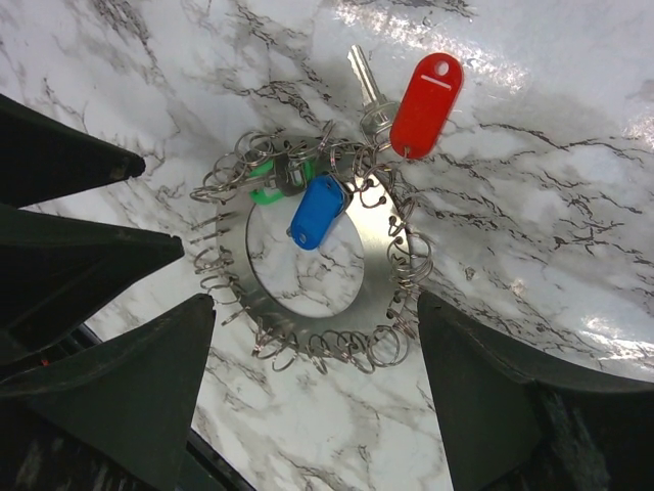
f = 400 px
**Question:** Which way, rightward or leftward in the camera's view, must the blue key at pixel [323, 202] be slid to knock into the red key at pixel [434, 86]?
**Answer:** rightward

**Question:** Counting the red key at pixel [434, 86] and the blue key at pixel [323, 202], how many lie further right in the image than the blue key at pixel [323, 202]: none or one?
**Answer:** one

